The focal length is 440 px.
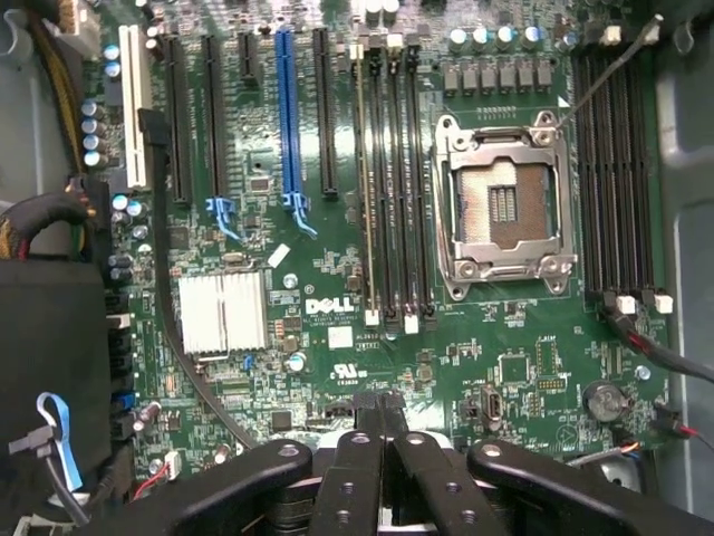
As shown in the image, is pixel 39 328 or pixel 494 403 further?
pixel 494 403

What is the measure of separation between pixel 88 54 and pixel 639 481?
0.406m

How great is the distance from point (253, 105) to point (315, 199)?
63 mm

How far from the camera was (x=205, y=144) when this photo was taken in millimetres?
244

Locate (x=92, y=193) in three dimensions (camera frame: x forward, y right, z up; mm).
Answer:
(227, -138, 42)

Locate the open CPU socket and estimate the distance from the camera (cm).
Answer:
(502, 206), 24.4 cm

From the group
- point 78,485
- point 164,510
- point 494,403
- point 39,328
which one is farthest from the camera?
point 494,403

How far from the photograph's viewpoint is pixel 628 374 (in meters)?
0.248

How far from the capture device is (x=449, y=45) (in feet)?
0.803

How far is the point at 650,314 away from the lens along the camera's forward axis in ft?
0.812

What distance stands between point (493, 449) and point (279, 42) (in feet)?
0.743

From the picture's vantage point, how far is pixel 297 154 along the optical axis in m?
0.236

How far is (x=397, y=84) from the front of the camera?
24.2 cm

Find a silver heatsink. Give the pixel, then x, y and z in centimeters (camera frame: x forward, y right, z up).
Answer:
(222, 313), at (23.6, -7.2, -2.1)

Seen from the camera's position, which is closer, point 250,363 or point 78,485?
point 78,485

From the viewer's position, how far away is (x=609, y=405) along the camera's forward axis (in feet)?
0.795

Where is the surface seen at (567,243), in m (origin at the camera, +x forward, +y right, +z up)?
(0.244, 0.118, 0.017)

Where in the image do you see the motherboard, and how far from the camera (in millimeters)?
(334, 336), 246 millimeters

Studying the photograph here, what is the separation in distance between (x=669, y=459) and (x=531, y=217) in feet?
0.539

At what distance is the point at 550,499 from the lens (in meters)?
0.088
